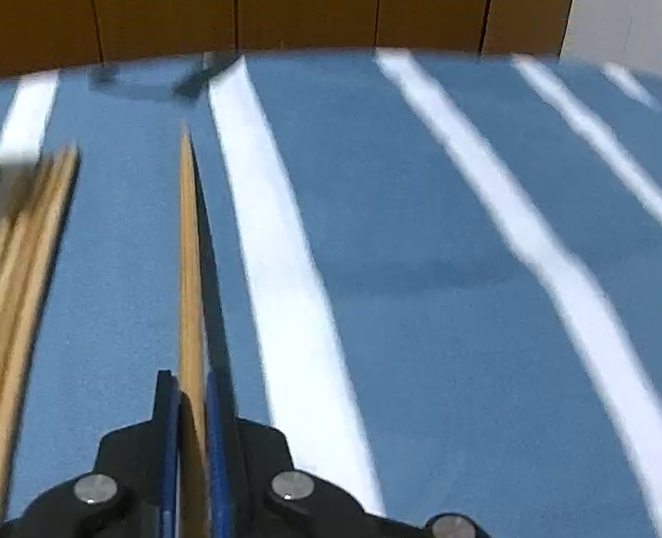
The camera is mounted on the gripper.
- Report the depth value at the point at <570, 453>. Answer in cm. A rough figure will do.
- It's 17 cm away.
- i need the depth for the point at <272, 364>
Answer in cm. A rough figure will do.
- I'd say 18 cm.
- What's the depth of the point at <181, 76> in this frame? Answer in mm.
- 324 mm or so.
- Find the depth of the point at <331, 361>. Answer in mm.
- Looks like 187 mm.
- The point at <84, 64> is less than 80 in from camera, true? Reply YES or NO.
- YES
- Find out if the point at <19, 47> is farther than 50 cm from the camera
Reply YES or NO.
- YES
